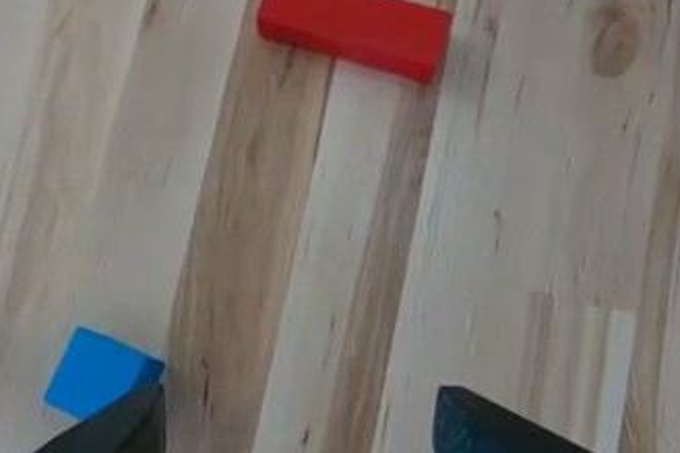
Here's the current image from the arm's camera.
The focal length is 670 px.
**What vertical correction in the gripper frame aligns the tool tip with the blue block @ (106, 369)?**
Down: 4.9 centimetres.

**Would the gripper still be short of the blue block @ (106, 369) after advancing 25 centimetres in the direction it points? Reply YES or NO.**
NO.

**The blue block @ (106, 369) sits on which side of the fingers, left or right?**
left

